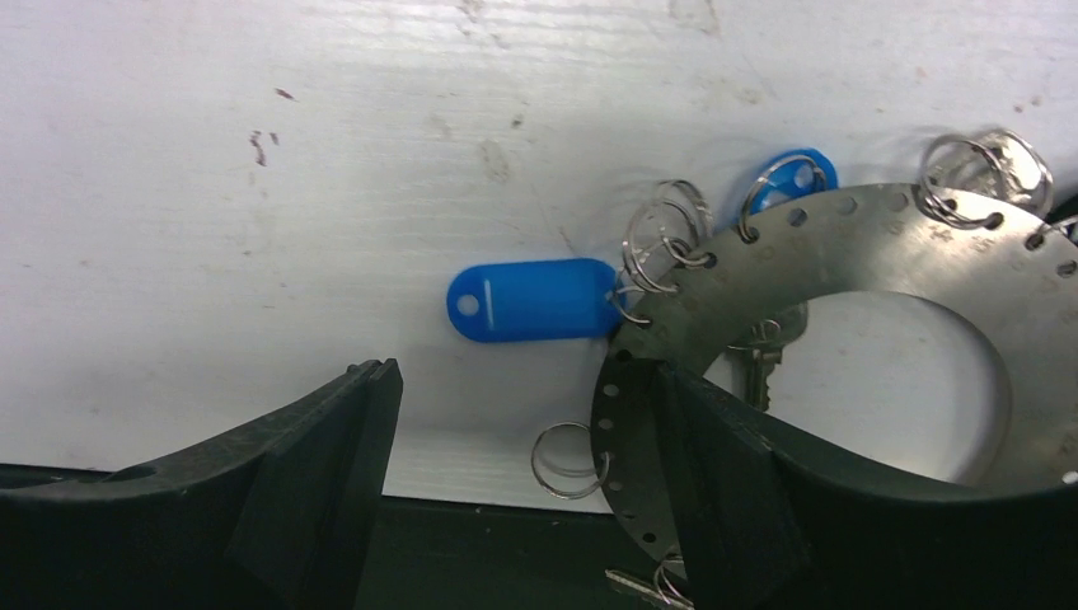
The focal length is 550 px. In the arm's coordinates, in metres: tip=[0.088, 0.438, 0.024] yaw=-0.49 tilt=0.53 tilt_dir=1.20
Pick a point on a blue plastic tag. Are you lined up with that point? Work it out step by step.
Blue plastic tag: at (514, 301)
Where the gripper would land: (526, 354)
Gap right in the image ~ -0.004 m
Gap up in the image ~ 0.017 m
Image right, in the arm's axes = (cos(yaw), sin(yaw)) = (cos(-0.49), sin(-0.49)) = (0.882, -0.471)
Image up, in the arm's axes = (-sin(yaw), cos(yaw)) = (0.471, 0.882)
Move = gap right * image right + gap up * image up = -0.004 * (0.882, -0.471) + 0.017 * (0.471, 0.882) = (0.004, 0.017) m
New position = tip + move = (0.088, 0.438) + (0.004, 0.017) = (0.092, 0.455) m
Distance to move = sqrt(0.004**2 + 0.017**2) = 0.017 m
Lined up (within 0.02 m)? 0.017 < 0.02, so yes
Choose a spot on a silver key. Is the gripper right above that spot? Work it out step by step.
Silver key: at (776, 331)
Where the gripper would land: (526, 354)
Gap right in the image ~ 0.068 m
Gap up in the image ~ 0.011 m
Image right, in the arm's axes = (cos(yaw), sin(yaw)) = (cos(-0.49), sin(-0.49)) = (0.882, -0.471)
Image up, in the arm's axes = (-sin(yaw), cos(yaw)) = (0.471, 0.882)
Move = gap right * image right + gap up * image up = 0.068 * (0.882, -0.471) + 0.011 * (0.471, 0.882) = (0.065, -0.022) m
New position = tip + move = (0.088, 0.438) + (0.065, -0.022) = (0.153, 0.416) m
Distance to move = sqrt(0.065**2 + (-0.022)**2) = 0.069 m
Lined up (within 0.02 m)? 0.069 >= 0.02, so no
